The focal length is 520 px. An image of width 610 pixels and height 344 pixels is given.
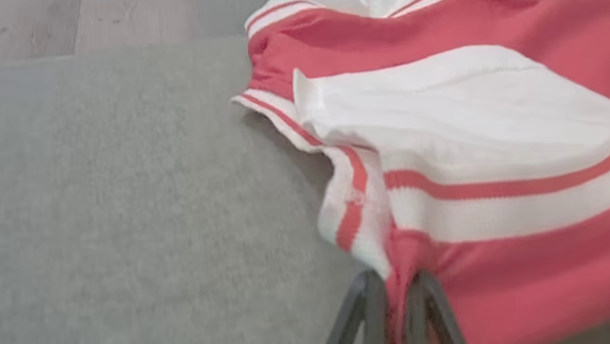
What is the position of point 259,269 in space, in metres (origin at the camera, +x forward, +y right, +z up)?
(0.167, -0.014, -0.031)

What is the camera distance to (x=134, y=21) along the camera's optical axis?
48.36 inches

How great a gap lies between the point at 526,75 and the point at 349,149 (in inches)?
3.83

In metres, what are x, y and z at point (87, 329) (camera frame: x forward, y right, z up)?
(0.154, -0.062, -0.045)

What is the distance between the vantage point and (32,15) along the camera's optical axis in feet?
4.12

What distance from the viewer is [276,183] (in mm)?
200

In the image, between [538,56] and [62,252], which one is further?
[538,56]

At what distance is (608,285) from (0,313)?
0.17 meters

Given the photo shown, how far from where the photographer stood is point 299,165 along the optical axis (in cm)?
20.8

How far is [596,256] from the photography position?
137 mm

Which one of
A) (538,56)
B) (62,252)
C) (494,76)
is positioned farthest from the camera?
(538,56)

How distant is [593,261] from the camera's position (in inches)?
5.35

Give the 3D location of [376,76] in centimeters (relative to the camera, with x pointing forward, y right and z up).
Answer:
(22.9, 3.1, 4.1)

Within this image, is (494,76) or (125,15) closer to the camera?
(494,76)

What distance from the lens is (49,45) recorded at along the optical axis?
1.14 metres

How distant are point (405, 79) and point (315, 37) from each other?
0.07 metres

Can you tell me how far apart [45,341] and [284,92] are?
130 mm

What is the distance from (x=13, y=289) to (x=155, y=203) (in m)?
0.05

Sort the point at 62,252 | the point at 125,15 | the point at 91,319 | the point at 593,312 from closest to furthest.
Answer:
the point at 593,312, the point at 91,319, the point at 62,252, the point at 125,15

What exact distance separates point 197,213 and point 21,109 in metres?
0.12

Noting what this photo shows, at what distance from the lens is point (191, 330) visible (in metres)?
0.15

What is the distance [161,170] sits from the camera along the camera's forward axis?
0.689 ft

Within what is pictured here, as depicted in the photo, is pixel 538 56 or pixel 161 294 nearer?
pixel 161 294
